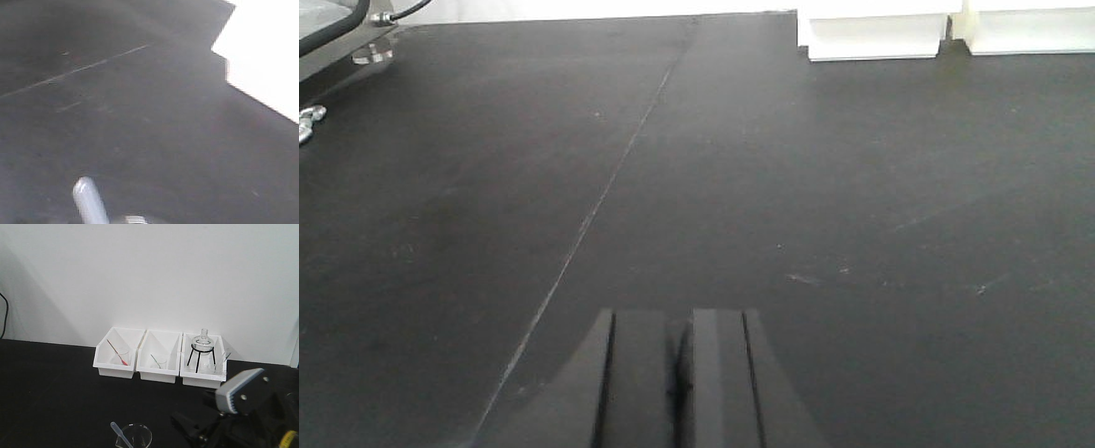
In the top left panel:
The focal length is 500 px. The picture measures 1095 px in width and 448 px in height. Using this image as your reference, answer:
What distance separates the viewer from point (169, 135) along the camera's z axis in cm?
57.2

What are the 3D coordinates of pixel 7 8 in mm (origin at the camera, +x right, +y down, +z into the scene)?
(-230, -169, 848)

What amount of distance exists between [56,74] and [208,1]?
35.4 centimetres

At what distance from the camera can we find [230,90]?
0.649m

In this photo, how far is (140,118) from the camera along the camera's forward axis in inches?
23.79

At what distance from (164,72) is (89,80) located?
10.2 cm

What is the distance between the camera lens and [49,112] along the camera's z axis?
1.970 ft

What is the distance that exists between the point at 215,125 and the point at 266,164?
8.7 cm

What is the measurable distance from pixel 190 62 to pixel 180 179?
0.831ft

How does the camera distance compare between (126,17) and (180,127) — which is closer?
(180,127)

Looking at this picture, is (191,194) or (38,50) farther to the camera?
(38,50)

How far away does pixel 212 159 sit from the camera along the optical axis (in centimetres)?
53.7

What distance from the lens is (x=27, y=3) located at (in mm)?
868

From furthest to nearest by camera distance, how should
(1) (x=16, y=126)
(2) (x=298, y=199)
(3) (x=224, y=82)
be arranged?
1. (3) (x=224, y=82)
2. (1) (x=16, y=126)
3. (2) (x=298, y=199)

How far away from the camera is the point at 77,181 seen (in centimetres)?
49.1

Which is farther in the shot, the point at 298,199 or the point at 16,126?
the point at 16,126

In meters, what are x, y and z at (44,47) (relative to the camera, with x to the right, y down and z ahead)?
(-0.148, -0.091, 0.726)

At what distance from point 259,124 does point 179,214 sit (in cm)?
18.5

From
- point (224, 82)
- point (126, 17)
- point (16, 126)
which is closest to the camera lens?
point (16, 126)

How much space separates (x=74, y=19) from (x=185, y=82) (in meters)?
0.240

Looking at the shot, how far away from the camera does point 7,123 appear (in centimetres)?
57.5

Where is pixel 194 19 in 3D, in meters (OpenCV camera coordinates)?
(0.075, -0.154, 0.836)

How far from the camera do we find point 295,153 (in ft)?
1.779
